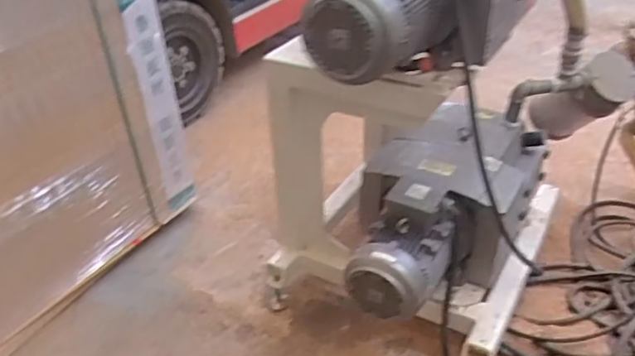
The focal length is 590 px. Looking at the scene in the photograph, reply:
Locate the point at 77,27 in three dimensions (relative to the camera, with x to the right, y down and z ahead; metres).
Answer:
(-0.696, -0.436, 1.708)

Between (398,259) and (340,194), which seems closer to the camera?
(398,259)

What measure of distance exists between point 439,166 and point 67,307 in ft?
4.28

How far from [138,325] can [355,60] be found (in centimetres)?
124.7

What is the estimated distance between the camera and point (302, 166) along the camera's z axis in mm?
1795

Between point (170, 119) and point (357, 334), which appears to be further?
point (170, 119)

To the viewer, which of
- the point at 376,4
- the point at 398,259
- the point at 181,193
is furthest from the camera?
the point at 181,193

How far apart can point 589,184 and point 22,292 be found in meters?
2.17

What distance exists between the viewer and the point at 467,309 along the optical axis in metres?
1.68

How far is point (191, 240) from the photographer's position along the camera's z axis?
2.26 meters

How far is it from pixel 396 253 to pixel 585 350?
641mm

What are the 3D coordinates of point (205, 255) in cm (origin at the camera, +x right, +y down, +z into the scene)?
(-42.3, 29.2, 221.8)

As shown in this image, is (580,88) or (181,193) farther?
(181,193)

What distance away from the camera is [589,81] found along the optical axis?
6.068ft

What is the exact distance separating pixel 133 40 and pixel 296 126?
650mm

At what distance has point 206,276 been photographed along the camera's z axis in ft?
7.02

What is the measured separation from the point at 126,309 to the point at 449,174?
3.835ft

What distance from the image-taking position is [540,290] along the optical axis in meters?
1.92

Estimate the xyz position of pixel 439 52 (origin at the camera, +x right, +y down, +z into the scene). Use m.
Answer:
(0.292, -0.299, 1.405)

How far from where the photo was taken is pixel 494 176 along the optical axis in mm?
1688

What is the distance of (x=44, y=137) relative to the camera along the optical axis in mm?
1744

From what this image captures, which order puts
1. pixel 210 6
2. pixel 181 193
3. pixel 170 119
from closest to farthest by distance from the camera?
1. pixel 170 119
2. pixel 181 193
3. pixel 210 6

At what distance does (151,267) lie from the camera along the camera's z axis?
2163 mm
